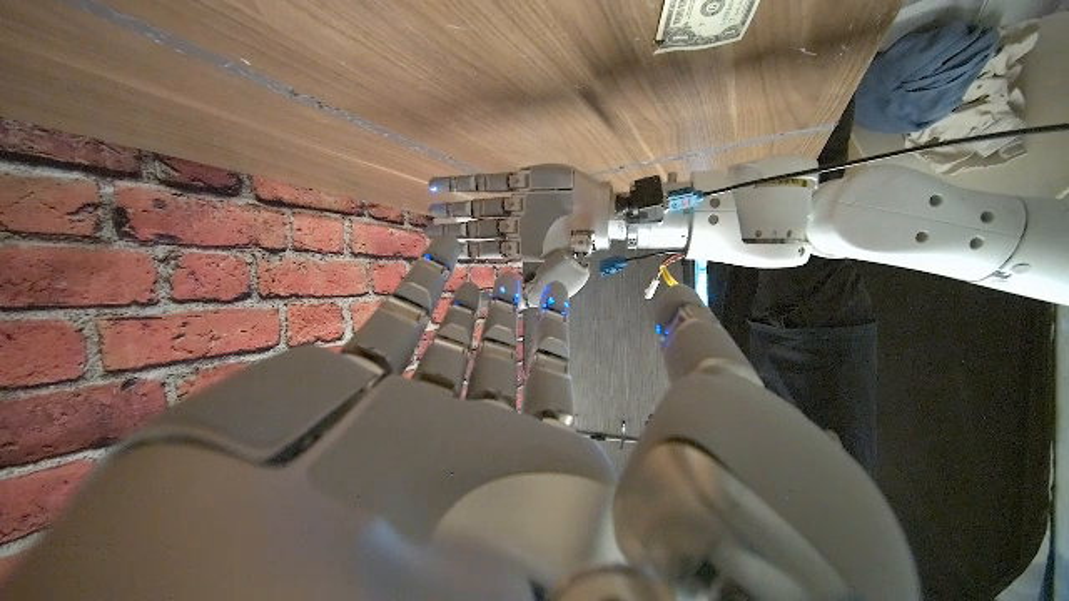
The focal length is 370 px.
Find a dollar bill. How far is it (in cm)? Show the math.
Pixel: (704, 24)
Endpoints: (658, 26), (745, 26)
Span in pixels = 745 - 658 = 87 px
Real span ≈ 6.5 cm
Depth = focal length · real span / span in pixels = 370 · 6.5 / 87 = 27.6 cm
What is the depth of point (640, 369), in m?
2.037
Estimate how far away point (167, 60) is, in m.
0.292
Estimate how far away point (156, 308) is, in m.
0.449
